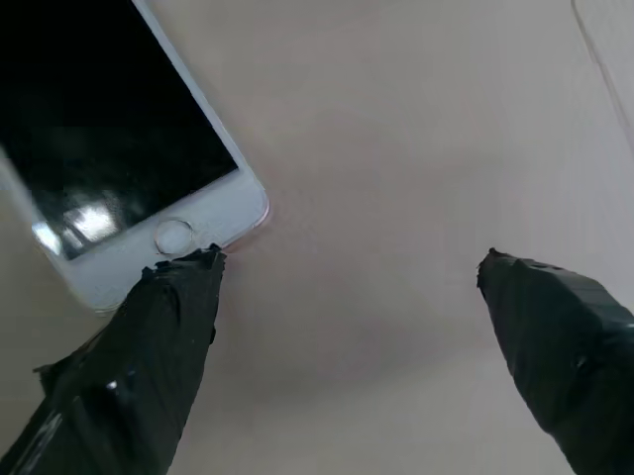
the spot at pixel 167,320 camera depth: 0.068m
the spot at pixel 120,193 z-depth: 0.101m
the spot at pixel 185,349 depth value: 0.074m
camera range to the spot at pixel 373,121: 0.126m
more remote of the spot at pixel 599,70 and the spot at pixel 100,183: the spot at pixel 599,70
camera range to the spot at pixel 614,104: 0.152m
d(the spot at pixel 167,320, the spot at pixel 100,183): 0.052m
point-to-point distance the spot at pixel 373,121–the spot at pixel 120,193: 0.079m
